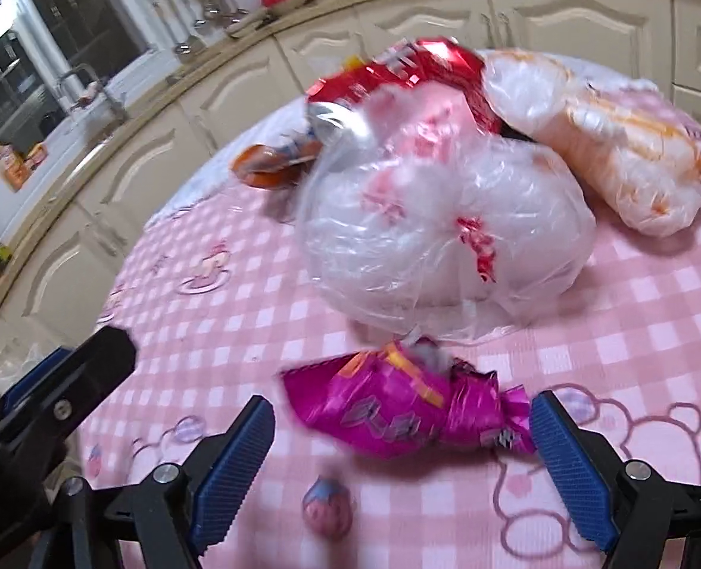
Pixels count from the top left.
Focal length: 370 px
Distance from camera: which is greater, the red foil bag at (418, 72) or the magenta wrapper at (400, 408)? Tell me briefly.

The farther one is the red foil bag.

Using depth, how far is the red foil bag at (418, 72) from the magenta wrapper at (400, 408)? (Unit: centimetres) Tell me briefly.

Roughly 17.2 cm in a straight line.

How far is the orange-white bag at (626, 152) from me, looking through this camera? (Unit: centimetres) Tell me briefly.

I'd estimate 11.6 cm.

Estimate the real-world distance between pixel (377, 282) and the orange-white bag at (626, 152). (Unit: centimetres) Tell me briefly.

Best guess: 12.1 cm.

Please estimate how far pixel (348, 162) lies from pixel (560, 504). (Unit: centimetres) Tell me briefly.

Roughly 14.9 cm.

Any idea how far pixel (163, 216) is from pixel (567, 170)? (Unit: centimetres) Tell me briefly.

Best guess: 41.5 cm.

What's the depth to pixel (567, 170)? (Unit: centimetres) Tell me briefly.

Roughly 11.3 cm from the viewpoint.

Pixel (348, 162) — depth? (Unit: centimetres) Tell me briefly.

Around 14.3 cm.

